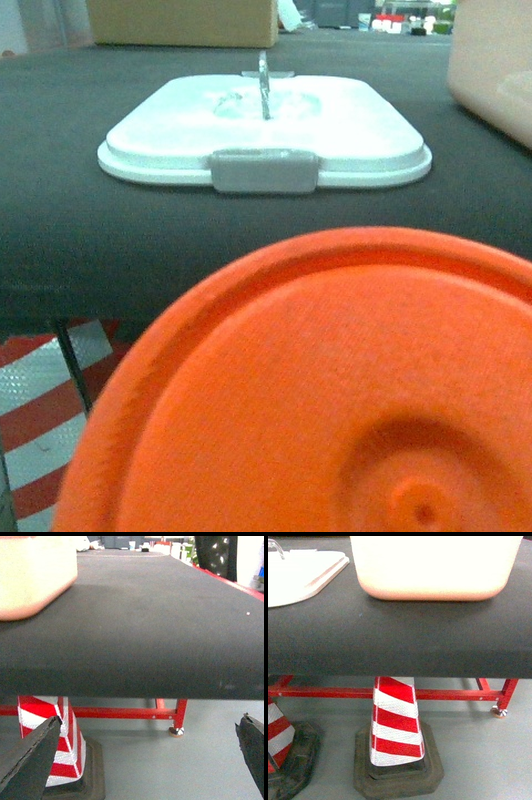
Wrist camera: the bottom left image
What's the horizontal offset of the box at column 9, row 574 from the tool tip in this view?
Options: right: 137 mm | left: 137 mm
left: 137 mm
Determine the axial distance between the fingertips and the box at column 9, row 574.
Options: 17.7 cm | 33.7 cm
17.7 cm
